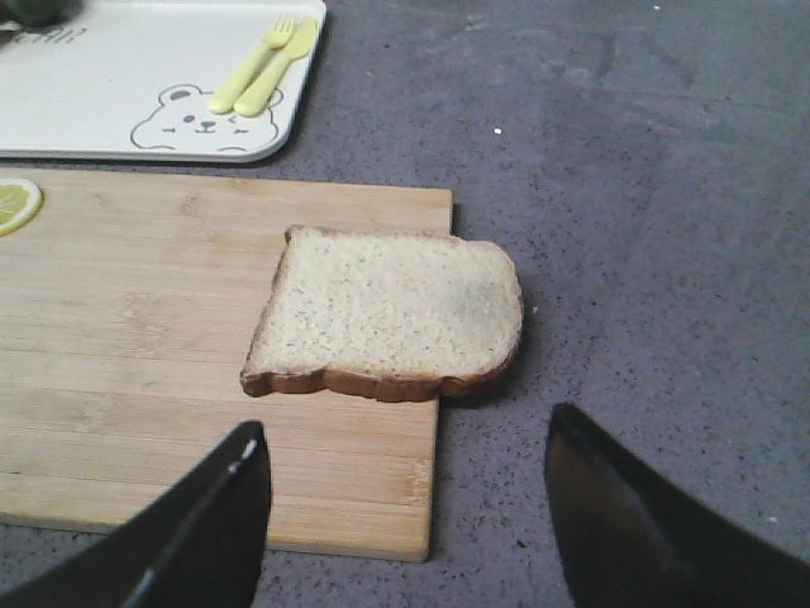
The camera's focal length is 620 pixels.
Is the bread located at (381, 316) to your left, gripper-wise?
yep
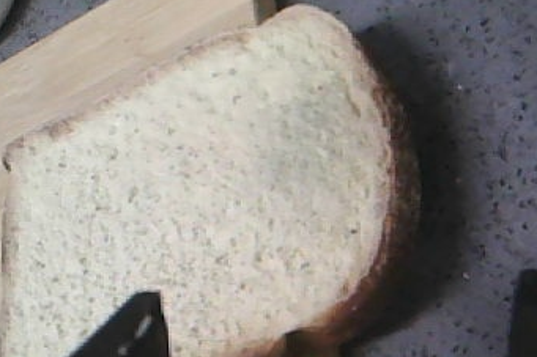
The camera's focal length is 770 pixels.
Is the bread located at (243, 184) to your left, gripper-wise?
yep
